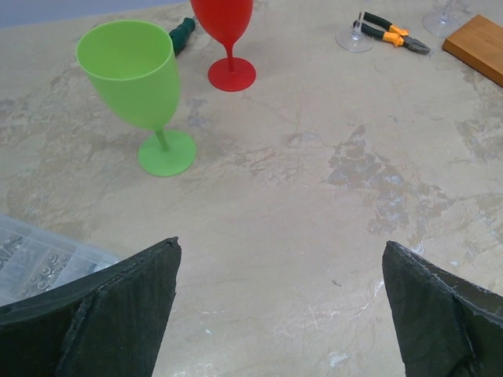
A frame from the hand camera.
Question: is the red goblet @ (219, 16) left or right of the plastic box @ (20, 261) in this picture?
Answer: right

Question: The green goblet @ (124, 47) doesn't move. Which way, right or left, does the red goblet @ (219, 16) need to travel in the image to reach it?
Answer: left

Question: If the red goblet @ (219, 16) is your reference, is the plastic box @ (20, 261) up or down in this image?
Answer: down

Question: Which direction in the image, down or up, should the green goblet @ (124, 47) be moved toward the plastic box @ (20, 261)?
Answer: down

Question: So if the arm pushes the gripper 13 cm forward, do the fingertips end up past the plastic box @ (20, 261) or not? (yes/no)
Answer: yes

